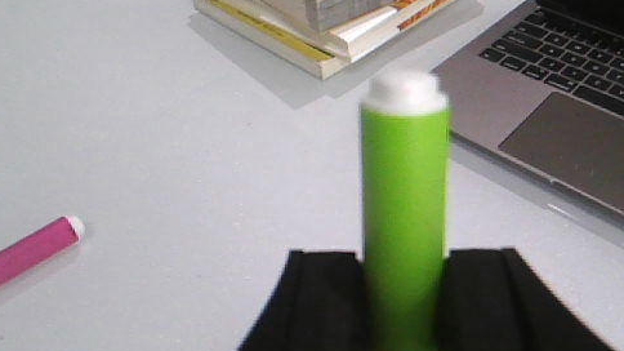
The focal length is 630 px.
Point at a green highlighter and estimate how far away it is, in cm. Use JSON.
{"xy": [404, 115], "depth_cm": 9.3}
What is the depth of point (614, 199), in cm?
38.6
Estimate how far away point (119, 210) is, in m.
0.371
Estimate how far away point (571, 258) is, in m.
0.360
